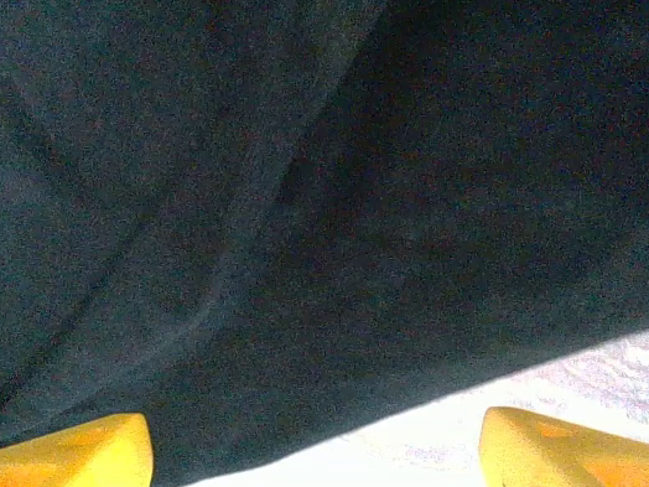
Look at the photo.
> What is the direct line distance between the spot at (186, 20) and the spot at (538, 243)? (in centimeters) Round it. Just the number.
9
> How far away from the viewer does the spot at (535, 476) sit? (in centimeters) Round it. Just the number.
7
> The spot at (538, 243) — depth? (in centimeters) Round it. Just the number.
10
